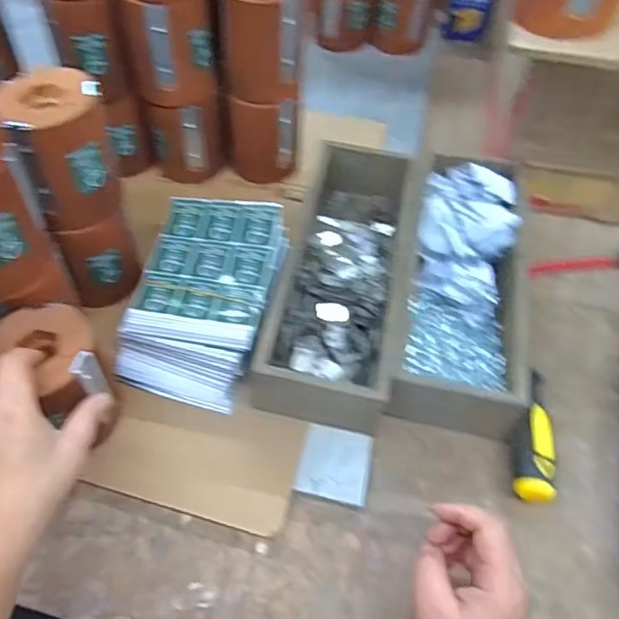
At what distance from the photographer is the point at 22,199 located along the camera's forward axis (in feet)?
1.244

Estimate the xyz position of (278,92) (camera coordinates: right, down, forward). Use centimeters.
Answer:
(-3.1, -21.1, 55.4)

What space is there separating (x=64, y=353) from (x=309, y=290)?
217 mm

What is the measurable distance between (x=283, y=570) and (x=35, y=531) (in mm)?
180

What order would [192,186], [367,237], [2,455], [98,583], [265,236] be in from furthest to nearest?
[192,186]
[367,237]
[265,236]
[98,583]
[2,455]

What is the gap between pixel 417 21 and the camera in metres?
0.768

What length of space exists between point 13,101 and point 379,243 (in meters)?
0.348

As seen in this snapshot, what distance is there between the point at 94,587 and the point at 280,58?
1.540 feet

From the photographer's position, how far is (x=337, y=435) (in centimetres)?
47.0

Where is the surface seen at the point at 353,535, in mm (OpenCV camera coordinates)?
(31, 167, 431)

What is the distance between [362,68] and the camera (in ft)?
2.695

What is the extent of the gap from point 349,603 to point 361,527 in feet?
0.172

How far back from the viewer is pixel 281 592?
406 mm

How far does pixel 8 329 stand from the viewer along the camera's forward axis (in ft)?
1.267

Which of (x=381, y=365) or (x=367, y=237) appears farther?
(x=367, y=237)

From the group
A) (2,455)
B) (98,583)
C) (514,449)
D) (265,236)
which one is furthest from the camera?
(265,236)

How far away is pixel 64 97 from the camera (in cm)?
40.3

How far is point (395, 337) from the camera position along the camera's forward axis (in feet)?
1.483

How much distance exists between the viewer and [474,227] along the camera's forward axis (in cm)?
52.0

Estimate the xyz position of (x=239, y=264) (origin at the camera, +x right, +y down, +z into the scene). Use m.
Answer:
(-0.062, -0.039, 0.493)

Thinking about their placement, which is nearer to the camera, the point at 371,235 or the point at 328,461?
the point at 328,461

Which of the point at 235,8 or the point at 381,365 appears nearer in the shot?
the point at 381,365

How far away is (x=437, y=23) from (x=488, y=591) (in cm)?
73.6
